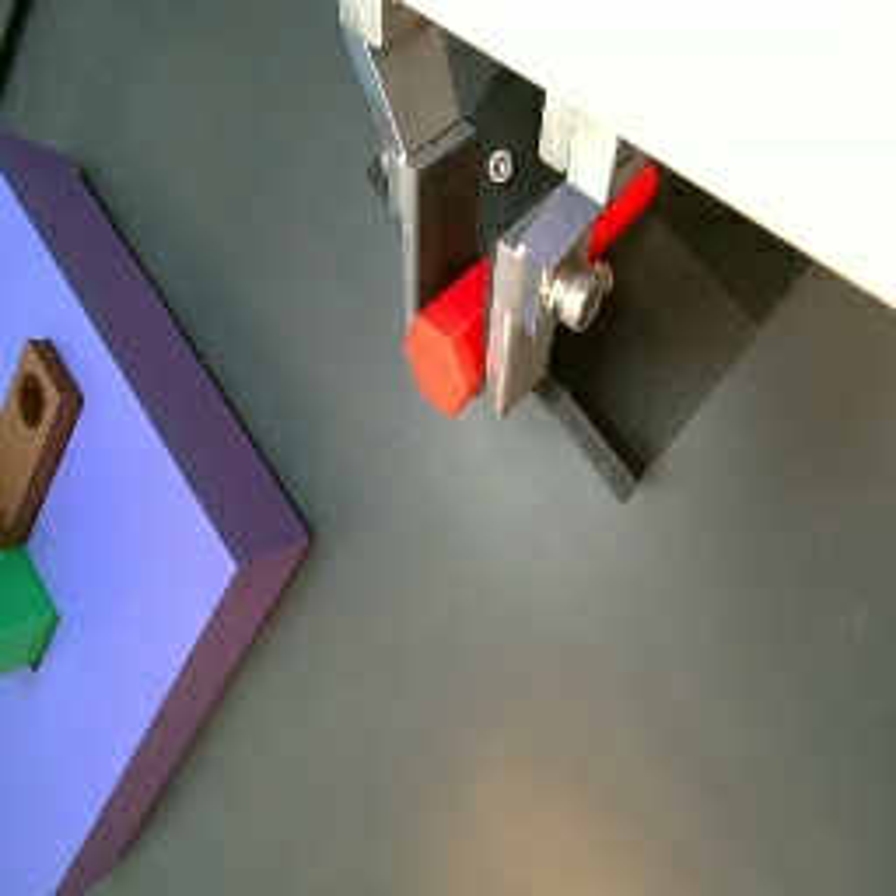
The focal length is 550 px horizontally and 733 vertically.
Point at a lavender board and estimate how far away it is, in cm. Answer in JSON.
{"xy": [162, 540], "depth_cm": 23.3}
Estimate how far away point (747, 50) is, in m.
0.06
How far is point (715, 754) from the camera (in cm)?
20.2
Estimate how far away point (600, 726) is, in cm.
21.8
